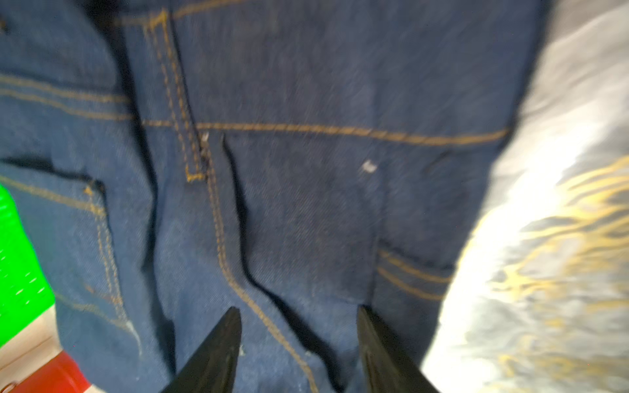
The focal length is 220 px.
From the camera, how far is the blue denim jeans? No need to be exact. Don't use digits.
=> ten centimetres
